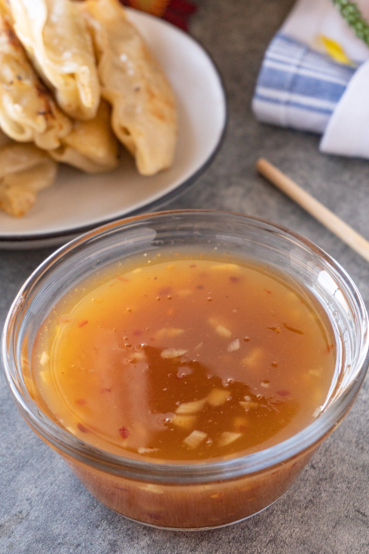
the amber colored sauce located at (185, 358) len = 90 mm
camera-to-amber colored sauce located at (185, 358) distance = 270 mm
